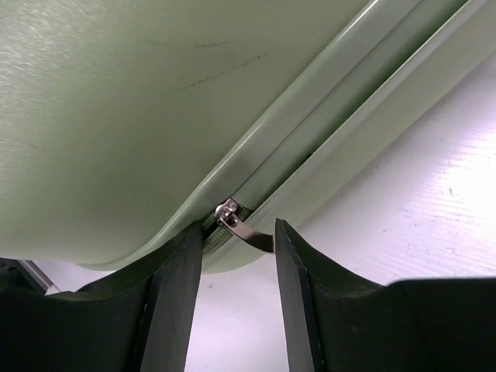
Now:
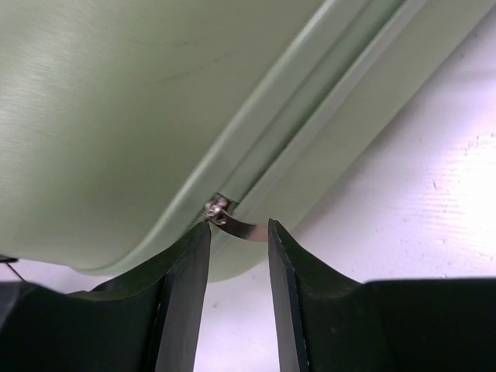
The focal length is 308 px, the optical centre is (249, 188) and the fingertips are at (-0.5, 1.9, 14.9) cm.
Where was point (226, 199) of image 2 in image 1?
[237, 204]
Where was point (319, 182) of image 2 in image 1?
[334, 184]
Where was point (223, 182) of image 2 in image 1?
[237, 187]
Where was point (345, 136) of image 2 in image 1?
[369, 139]
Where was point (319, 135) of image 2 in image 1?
[344, 140]
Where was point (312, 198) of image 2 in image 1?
[324, 200]
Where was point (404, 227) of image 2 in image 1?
[413, 231]
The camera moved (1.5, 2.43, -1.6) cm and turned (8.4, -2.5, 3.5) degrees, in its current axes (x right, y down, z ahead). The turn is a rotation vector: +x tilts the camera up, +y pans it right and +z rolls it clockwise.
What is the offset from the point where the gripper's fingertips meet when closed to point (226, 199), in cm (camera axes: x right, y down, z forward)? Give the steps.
Match in image 1: (237, 204)
Lens distortion: small
Corrected for the turn = (237, 204) rotated by (-8.4, 2.5, -3.5) degrees = (253, 250)
Disparity in y = 250 − 199 = 51 px
Pixels from centre = 250 − 188 = 62 px
Depth = (focal length × move down − pixels from centre × move ahead) ÷ disparity = (308 × 2.43 − 62 × (-1.6)) ÷ 51 = (748.44 − (-99.2)) ÷ 51 = 847.64 ÷ 51 = 16.6 cm
Right of the camera = (x − centre x) × depth ÷ focal length = (226 − 249) × 16.6 ÷ 308 = -1.2 cm
Down from the camera = (y − centre y) × depth ÷ focal length = (199 − 188) × 16.6 ÷ 308 = 0.6 cm
Offset = (right, down, depth) − fingertips = (-1.2, 0.6, 16.6) − (-0.5, 1.9, 14.9) = (-0.7, -1.3, 1.7) cm
Would the fingertips close on that exact spot? no
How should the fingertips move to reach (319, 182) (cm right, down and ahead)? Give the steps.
Match in image 1: (334, 184)
Lens distortion: small
Corrected for the turn = (334, 184) rotated by (-8.4, 2.5, -3.5) degrees = (350, 224)
Disparity in y = 224 − 182 = 42 px
Pixels from centre = 224 − 188 = 36 px
Depth = (focal length × move down − pixels from centre × move ahead) ÷ disparity = (308 × 2.43 − 36 × (-1.6)) ÷ 42 = (748.44 − (-57.6)) ÷ 42 = 806.04 ÷ 42 = 19.2 cm
Right of the camera = (x − centre x) × depth ÷ focal length = (319 − 249) × 19.2 ÷ 308 = 4.4 cm
Down from the camera = (y − centre y) × depth ÷ focal length = (182 − 188) × 19.2 ÷ 308 = -0.4 cm
Offset = (right, down, depth) − fingertips = (4.4, -0.4, 19.2) − (-0.5, 1.9, 14.9) = (4.9, -2.3, 4.3) cm
Would the fingertips close on that exact spot? no
